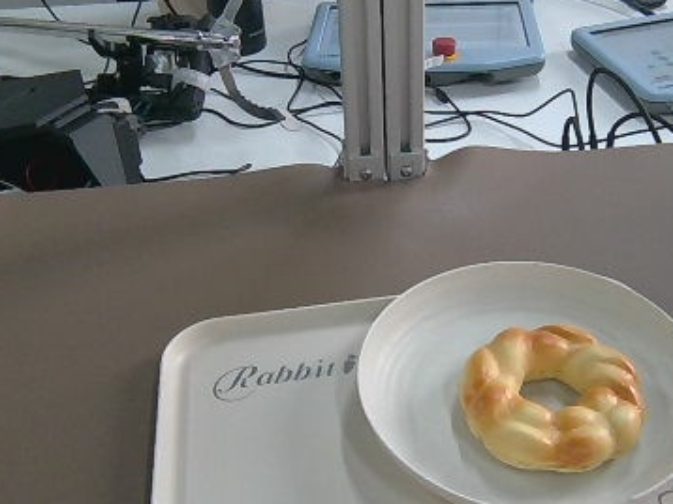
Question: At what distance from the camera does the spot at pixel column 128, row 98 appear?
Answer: 100.7 cm

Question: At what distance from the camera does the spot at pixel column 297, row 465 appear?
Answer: 47.9 cm

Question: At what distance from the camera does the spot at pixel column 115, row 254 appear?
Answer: 65.1 cm

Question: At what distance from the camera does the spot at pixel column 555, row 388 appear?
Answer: 50.2 cm

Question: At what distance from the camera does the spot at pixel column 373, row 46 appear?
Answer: 64.3 cm

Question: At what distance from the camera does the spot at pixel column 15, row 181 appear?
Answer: 82.8 cm

